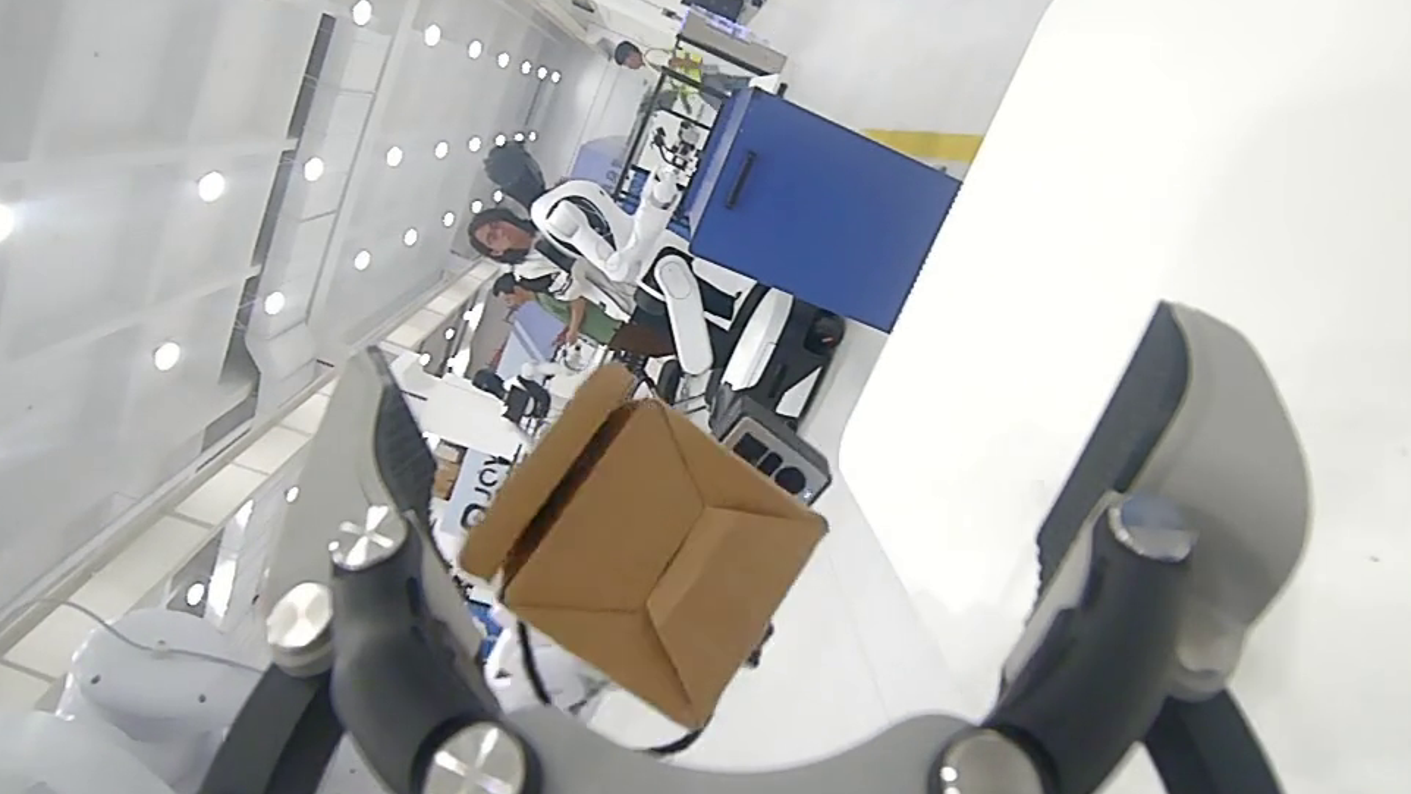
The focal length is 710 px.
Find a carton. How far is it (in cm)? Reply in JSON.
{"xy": [660, 559], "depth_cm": 24.2}
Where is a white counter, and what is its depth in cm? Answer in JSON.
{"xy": [1304, 148], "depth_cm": 40.3}
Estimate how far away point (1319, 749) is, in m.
0.283
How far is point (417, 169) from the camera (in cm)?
665.8
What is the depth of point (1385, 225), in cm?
34.2
